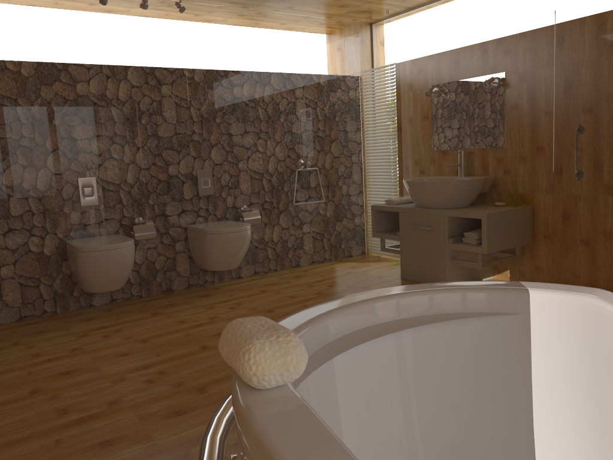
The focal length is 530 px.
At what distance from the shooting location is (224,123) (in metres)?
4.27

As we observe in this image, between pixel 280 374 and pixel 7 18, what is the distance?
3.60m

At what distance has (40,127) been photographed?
354 cm

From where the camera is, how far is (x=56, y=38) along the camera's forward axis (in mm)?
3545

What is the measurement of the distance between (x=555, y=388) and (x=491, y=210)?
257 cm

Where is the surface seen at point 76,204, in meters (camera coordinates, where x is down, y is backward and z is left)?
(-0.18, -3.71, 1.60)

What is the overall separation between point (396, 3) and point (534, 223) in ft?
6.94

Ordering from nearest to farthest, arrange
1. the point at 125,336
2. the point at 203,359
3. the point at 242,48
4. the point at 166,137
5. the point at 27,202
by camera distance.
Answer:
the point at 203,359, the point at 125,336, the point at 27,202, the point at 166,137, the point at 242,48

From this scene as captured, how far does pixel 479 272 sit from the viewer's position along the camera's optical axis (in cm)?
395

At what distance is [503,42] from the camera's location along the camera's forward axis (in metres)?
3.73

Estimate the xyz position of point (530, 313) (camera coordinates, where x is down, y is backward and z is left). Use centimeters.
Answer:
(18, -116, -49)

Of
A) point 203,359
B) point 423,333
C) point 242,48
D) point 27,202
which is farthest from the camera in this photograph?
point 242,48

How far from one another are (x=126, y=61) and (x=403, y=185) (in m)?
2.48

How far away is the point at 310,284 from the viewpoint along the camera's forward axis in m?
4.15

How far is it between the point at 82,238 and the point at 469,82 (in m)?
3.05

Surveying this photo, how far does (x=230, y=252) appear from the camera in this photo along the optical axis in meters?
3.90

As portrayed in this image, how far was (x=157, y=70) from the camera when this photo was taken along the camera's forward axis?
393 cm

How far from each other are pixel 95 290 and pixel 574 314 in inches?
123

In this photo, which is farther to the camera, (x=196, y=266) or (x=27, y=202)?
(x=196, y=266)

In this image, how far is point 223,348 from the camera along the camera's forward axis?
78 cm

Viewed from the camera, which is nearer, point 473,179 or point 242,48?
point 473,179

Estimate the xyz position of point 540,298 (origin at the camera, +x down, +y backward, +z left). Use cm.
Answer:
(15, -115, -51)
